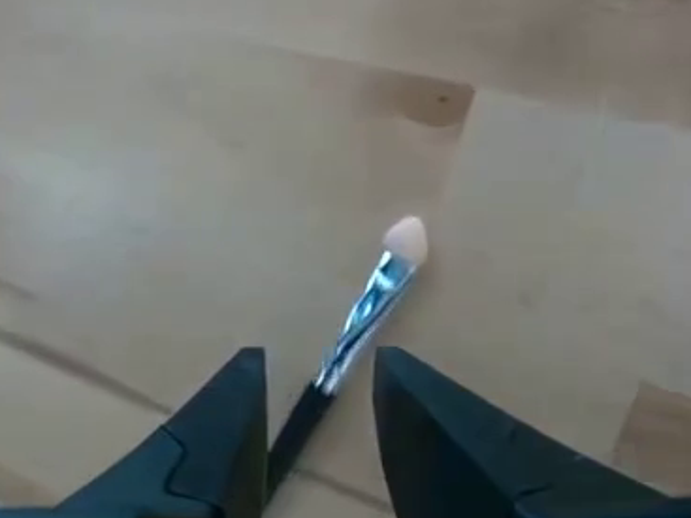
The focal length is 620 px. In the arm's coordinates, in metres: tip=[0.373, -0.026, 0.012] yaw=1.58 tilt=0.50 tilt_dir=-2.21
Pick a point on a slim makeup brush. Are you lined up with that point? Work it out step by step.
Slim makeup brush: pixel (403, 240)
Spot straight below the gripper: (364, 358)
Gap right in the image ≈ 0.008 m
Gap up in the image ≈ 0.025 m
Image right, in the arm's axes = (cos(yaw), sin(yaw)) = (cos(1.58), sin(1.58)) = (-0.009, 1.000)
Image up, in the arm's axes = (-sin(yaw), cos(yaw)) = (-1.000, -0.009)
Move = gap right * image right + gap up * image up = 0.008 * (-0.009, 1.000) + 0.025 * (-1.000, -0.009) = (-0.025, 0.008) m
Target = tip + move = (0.373, -0.026) + (-0.025, 0.008) = (0.348, -0.018) m
Distance to move = sqrt((-0.025)^2 + 0.008^2) = 0.026 m
Lined up (within 0.02 m)? 0.026 >= 0.02, so no
